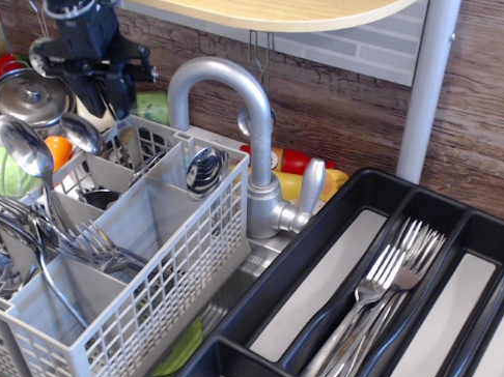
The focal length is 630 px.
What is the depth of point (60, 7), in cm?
46.7
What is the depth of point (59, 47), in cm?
51.5
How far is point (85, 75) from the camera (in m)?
0.528
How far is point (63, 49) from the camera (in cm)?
51.3
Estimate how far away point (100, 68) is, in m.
0.523
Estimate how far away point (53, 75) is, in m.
0.536
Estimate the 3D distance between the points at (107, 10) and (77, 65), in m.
0.054
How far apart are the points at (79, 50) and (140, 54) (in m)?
0.048
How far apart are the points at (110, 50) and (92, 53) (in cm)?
1.5
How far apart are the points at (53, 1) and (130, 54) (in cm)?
6.8
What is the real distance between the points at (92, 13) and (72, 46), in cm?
3.2
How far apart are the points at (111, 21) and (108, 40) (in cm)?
1.7
